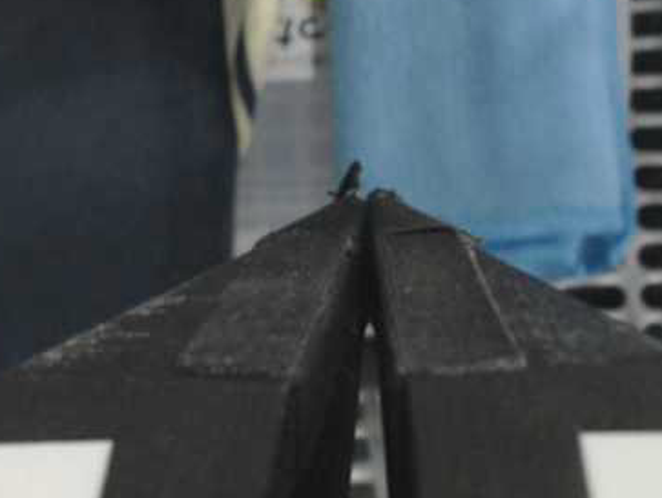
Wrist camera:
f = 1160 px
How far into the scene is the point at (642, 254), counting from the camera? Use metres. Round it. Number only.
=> 0.35
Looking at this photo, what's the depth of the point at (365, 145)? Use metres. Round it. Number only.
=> 0.30
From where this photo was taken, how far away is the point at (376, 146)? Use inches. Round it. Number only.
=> 12
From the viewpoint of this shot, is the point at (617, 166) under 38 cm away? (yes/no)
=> Yes
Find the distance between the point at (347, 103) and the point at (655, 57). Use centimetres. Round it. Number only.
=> 11
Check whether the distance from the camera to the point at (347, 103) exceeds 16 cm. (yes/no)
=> Yes
